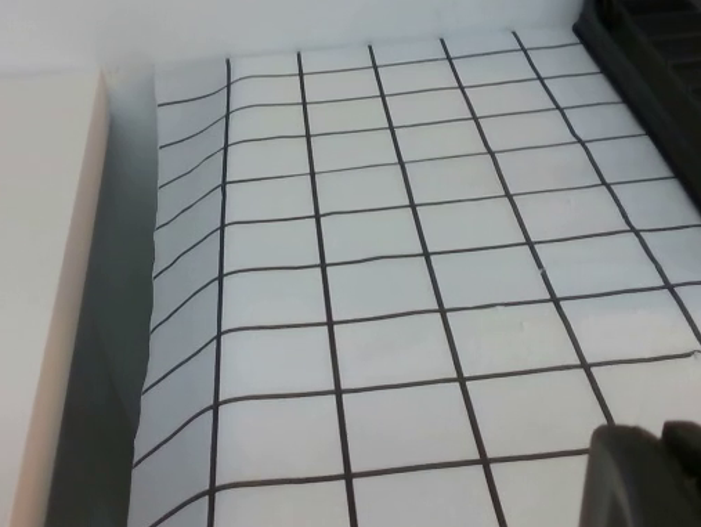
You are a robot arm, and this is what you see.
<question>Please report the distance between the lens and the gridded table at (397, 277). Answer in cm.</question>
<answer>39.0 cm</answer>
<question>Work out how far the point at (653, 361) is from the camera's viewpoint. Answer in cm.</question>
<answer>34.0 cm</answer>
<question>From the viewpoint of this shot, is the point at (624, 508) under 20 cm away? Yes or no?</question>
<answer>Yes</answer>
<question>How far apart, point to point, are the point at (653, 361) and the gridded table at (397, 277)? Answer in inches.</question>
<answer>4.5 in</answer>
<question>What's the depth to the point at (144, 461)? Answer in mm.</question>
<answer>322 mm</answer>
